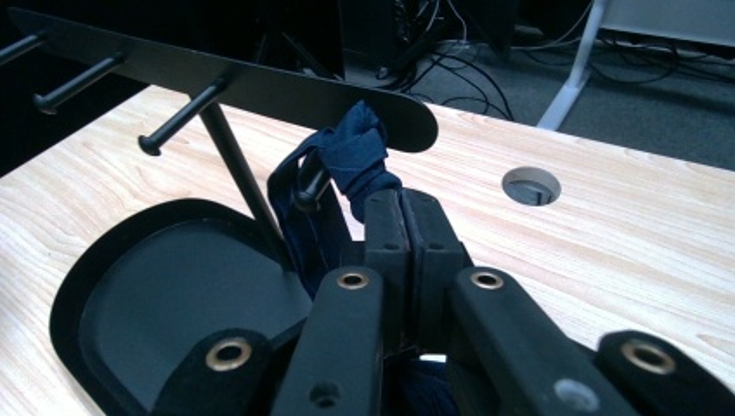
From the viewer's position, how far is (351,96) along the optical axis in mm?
111

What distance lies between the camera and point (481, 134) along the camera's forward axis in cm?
39.0

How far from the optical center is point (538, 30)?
170.4 cm

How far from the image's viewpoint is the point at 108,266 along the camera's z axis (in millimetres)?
328

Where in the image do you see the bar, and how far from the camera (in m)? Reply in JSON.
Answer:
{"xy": [260, 82], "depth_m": 0.143}

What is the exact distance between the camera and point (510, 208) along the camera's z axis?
0.321 m

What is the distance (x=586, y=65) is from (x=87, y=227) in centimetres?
152.4

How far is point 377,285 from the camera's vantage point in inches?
2.80

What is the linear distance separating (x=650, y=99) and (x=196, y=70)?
164.9 cm

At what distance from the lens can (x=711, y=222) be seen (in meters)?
0.287

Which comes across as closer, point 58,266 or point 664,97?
point 58,266

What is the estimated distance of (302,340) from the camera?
0.186 ft

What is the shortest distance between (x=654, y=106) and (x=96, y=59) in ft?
5.381

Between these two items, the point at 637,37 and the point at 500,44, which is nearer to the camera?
the point at 500,44

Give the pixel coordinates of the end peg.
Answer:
[311, 186]

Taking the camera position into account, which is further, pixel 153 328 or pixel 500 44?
pixel 500 44

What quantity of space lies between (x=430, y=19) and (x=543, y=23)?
496 millimetres

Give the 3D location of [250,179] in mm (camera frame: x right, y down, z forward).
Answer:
(-70, -17, 228)

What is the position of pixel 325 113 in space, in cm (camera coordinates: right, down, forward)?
(-1.5, -3.4, 13.6)
